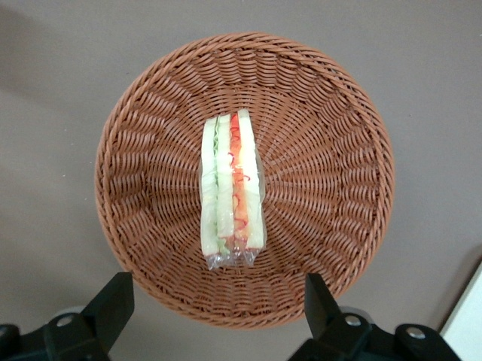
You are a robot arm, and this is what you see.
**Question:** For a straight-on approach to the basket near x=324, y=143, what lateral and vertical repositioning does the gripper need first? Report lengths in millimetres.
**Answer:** right: 102, then up: 70

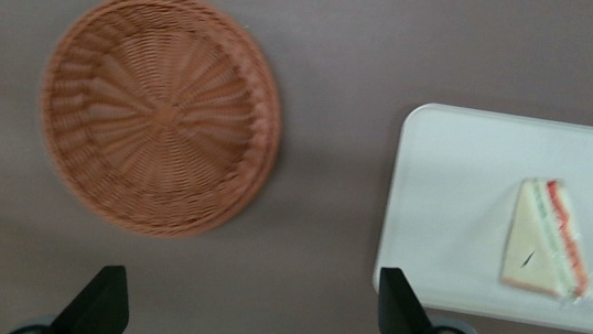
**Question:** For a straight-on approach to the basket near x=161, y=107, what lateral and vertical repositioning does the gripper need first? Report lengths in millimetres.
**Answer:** left: 147, then up: 23

